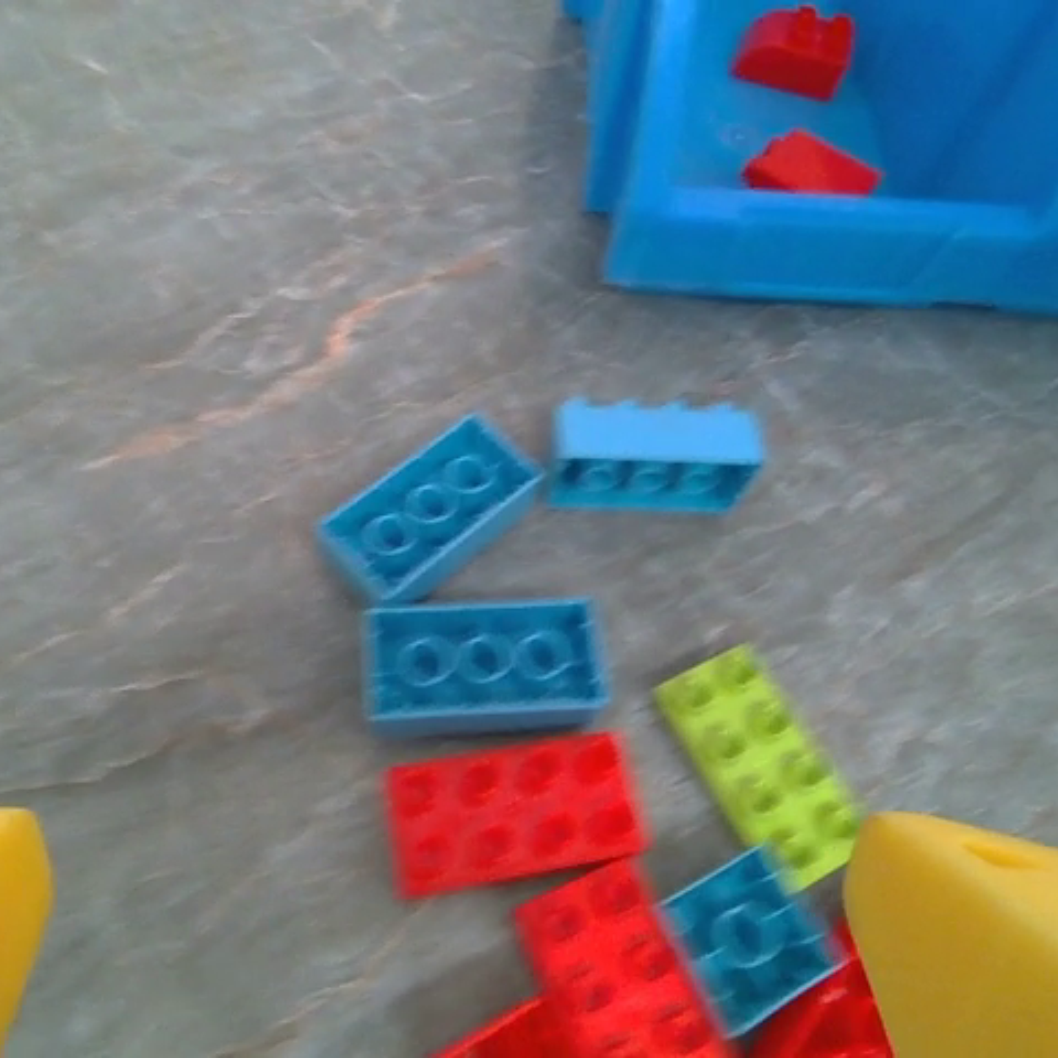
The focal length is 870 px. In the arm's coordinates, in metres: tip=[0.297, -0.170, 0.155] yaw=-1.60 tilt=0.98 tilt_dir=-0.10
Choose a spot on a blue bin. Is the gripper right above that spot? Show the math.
Blue bin: pixel (1001, 111)
Where the gripper would land: (392, 955)
Offset right in the picture ~ 0.206 m
Offset up in the picture ~ 0.265 m
Picture right, in the arm's axes = (cos(yaw), sin(yaw)) = (cos(-1.60), sin(-1.60)) = (-0.029, -1.000)
Picture up, in the arm's axes = (-sin(yaw), cos(yaw)) = (1.000, -0.029)
Move = offset right * picture right + offset up * picture up = 0.206 * (-0.029, -1.000) + 0.265 * (1.000, -0.029) = (0.259, -0.214) m
Goal = tip + move = (0.297, -0.170) + (0.259, -0.214) = (0.556, -0.384) m
Distance to move = sqrt(0.259**2 + (-0.214)**2) = 0.336 m
Lined up (within 0.02 m)? 0.336 >= 0.02, so no
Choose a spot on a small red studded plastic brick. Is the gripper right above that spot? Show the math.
Small red studded plastic brick: pixel (486, 816)
Where the gripper would land: (392, 955)
Offset right in the picture ~ 0.022 m
Offset up in the picture ~ 0.031 m
Picture right, in the arm's axes = (cos(yaw), sin(yaw)) = (cos(-1.60), sin(-1.60)) = (-0.029, -1.000)
Picture up, in the arm's axes = (-sin(yaw), cos(yaw)) = (1.000, -0.029)
Move = offset right * picture right + offset up * picture up = 0.022 * (-0.029, -1.000) + 0.031 * (1.000, -0.029) = (0.030, -0.023) m
Goal = tip + move = (0.297, -0.170) + (0.030, -0.023) = (0.327, -0.193) m
Distance to move = sqrt(0.030**2 + (-0.023)**2) = 0.038 m
Lined up (within 0.02 m)? 0.038 >= 0.02, so no
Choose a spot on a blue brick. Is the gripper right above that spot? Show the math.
Blue brick: pixel (472, 666)
Where the gripper would land: (392, 955)
Offset right in the picture ~ 0.020 m
Offset up in the picture ~ 0.072 m
Picture right, in the arm's axes = (cos(yaw), sin(yaw)) = (cos(-1.60), sin(-1.60)) = (-0.029, -1.000)
Picture up, in the arm's axes = (-sin(yaw), cos(yaw)) = (1.000, -0.029)
Move = offset right * picture right + offset up * picture up = 0.020 * (-0.029, -1.000) + 0.072 * (1.000, -0.029) = (0.071, -0.022) m
Goal = tip + move = (0.297, -0.170) + (0.071, -0.022) = (0.368, -0.192) m
Distance to move = sqrt(0.071**2 + (-0.022)**2) = 0.074 m
Lined up (within 0.02 m)? 0.074 >= 0.02, so no
